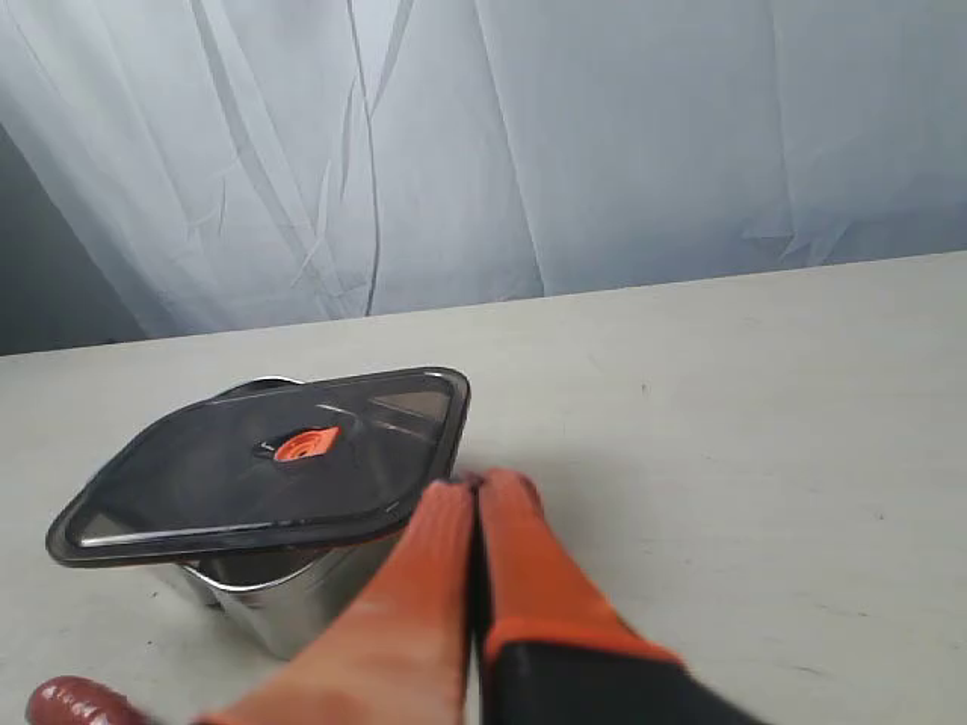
Operator: Is the gripper currently to the right of the sausage at pixel [65, 701], so that it must move left? (yes/no)
Robot: Yes
Operator: Would the hand remain short of the sausage at pixel [65, 701] following a 40 centimetres forward move along its axis? (yes/no)
Robot: No
